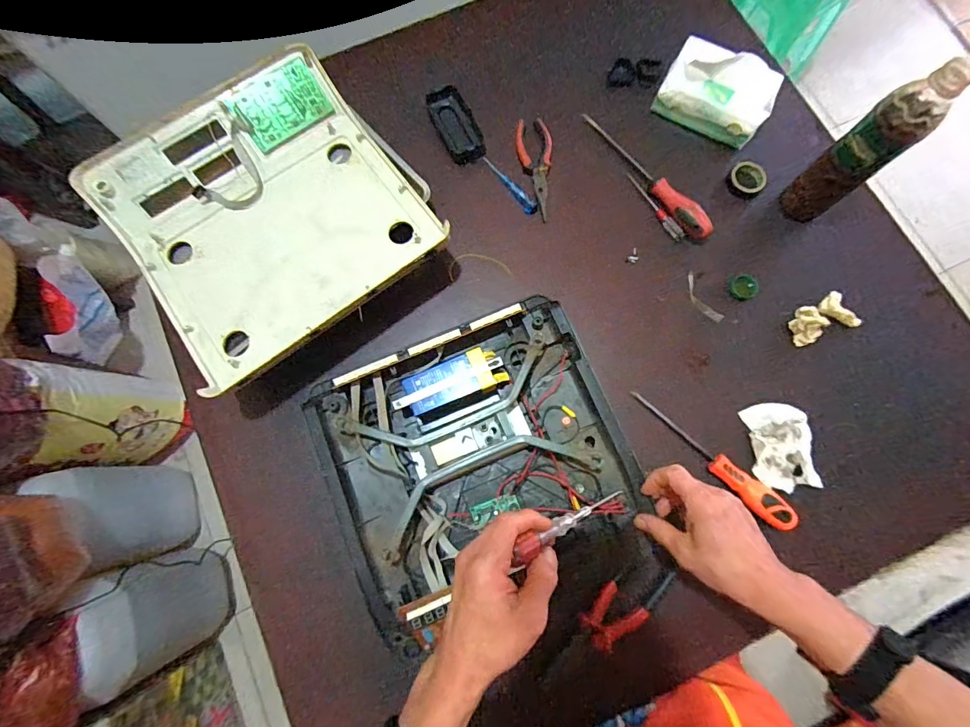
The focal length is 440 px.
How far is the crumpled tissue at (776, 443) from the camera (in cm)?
53.3
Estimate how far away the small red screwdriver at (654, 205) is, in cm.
61.1
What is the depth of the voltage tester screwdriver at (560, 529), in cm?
42.2
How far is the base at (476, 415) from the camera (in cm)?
50.2
